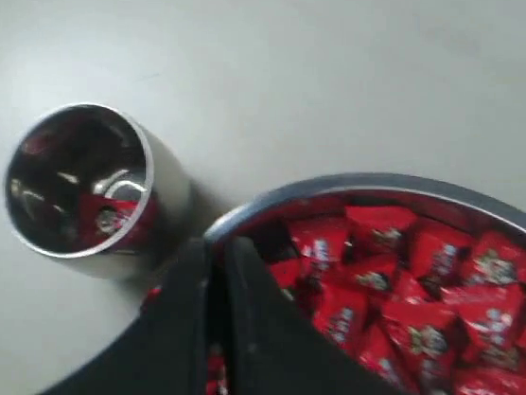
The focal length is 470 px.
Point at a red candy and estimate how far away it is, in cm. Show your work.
Location: (379, 228)
Opposite edges: (352, 229), (408, 229)
Span in the image = 408 - 352 = 56 px
Actual span ≈ 2.5 cm
Distance = focal length * actual span / span in the image = 470 * 2.5 / 56 = 21.0 cm
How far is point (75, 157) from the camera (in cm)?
23.1
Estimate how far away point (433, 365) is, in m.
0.20
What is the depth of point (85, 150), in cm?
23.0
